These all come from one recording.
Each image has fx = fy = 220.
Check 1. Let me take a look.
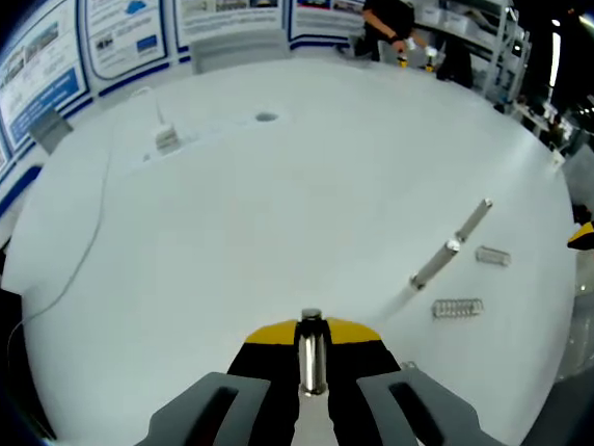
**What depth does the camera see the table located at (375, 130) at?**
332 mm.

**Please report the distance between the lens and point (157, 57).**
1124 mm.

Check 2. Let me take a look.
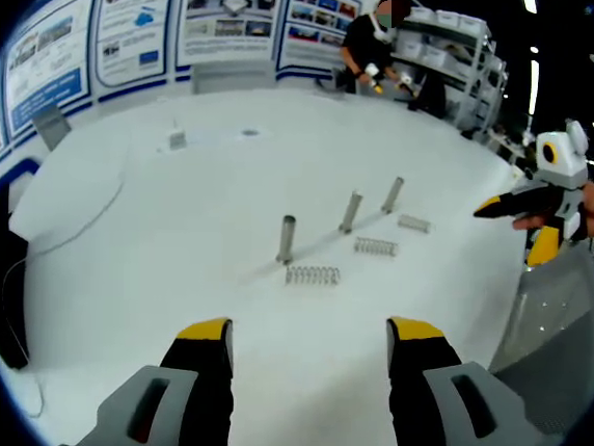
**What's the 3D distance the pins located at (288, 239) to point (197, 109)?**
633 mm.

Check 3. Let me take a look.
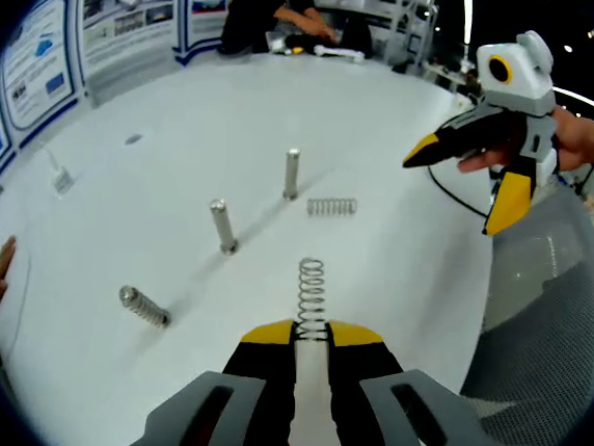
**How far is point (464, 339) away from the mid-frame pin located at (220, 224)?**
248 mm.

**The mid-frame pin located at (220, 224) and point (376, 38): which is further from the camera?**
Point (376, 38).

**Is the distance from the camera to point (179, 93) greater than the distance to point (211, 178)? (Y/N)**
Y.

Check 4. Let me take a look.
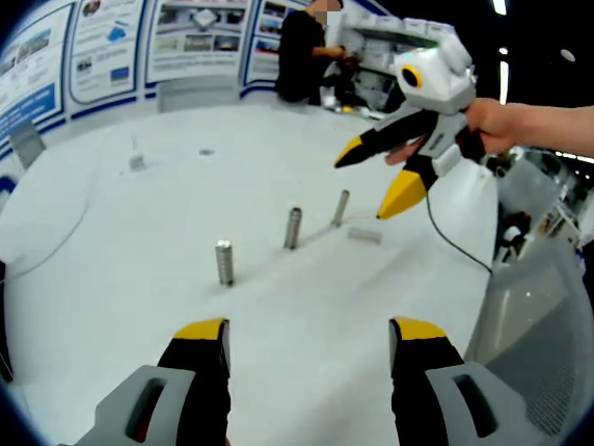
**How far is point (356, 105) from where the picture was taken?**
1252 mm.

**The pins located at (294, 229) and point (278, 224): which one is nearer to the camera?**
The pins located at (294, 229).

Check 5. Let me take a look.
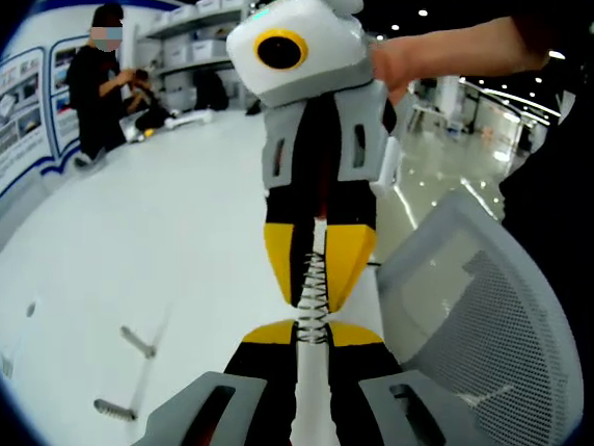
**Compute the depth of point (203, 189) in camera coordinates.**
470 mm.

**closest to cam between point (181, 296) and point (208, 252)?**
Point (181, 296).

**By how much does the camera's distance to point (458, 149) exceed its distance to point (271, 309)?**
3559 mm.

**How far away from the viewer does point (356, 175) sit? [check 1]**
252 mm.

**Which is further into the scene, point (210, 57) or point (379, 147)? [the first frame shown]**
Point (210, 57).

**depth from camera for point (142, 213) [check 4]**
275 mm.

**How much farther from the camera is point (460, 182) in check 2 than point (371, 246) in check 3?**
249 mm.

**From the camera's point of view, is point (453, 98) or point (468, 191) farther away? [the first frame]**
Point (453, 98).

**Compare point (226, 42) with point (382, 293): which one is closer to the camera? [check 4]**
Point (382, 293).

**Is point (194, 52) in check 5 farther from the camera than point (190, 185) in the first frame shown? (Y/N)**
Y.

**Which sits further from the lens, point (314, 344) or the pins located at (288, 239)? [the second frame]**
The pins located at (288, 239).

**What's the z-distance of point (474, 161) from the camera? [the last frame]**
3420 mm.

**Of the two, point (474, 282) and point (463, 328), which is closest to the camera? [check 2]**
Point (463, 328).

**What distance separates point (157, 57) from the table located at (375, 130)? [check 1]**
1897 mm.

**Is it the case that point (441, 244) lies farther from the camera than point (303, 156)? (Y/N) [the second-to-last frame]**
N.

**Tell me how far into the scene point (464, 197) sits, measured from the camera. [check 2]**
405 mm.

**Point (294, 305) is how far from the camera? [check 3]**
170 mm.

